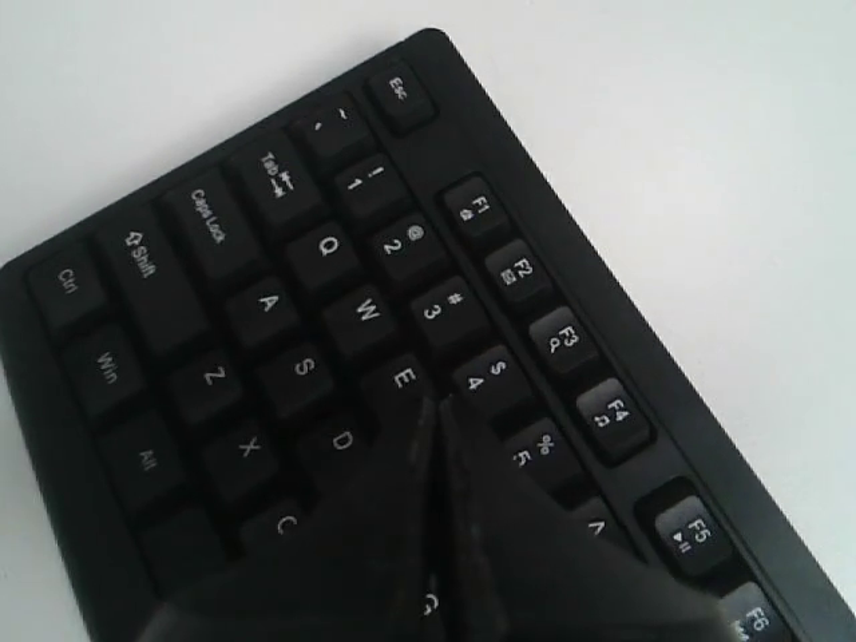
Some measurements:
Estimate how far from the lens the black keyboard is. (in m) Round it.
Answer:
The depth is 0.15 m.
